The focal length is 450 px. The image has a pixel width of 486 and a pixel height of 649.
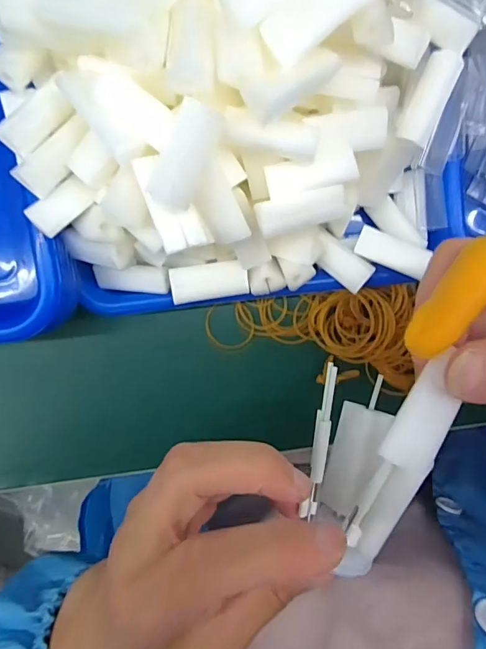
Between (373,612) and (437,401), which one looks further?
(373,612)

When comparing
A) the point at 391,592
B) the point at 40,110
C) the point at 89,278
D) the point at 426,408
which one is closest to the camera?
the point at 426,408

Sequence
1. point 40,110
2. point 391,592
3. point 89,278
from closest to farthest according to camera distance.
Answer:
point 40,110 → point 391,592 → point 89,278

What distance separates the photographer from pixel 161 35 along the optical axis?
19.5 cm

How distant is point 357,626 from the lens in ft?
0.786

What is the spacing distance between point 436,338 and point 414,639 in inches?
6.99

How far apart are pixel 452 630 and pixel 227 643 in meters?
0.124

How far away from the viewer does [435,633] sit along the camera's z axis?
22.9cm

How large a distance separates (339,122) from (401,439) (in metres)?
0.149

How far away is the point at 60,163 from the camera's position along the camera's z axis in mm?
233

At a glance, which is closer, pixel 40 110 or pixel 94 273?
pixel 40 110

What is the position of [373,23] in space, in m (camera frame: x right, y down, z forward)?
(0.055, -0.126, 0.179)

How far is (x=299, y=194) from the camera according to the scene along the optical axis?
22.2cm

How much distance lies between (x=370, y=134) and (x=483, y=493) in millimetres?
323

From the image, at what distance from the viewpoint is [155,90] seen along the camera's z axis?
0.203 metres

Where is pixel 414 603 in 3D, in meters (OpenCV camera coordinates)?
(0.094, 0.150, 0.244)

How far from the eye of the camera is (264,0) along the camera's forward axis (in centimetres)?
18.0

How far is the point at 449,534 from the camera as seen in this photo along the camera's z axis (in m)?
0.307

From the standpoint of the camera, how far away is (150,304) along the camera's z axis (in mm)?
285

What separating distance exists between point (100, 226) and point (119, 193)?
28 mm

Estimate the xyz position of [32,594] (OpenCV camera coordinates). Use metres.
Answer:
(-0.110, 0.143, 0.264)

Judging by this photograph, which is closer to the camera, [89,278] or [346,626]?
[346,626]

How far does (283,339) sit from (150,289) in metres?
0.094
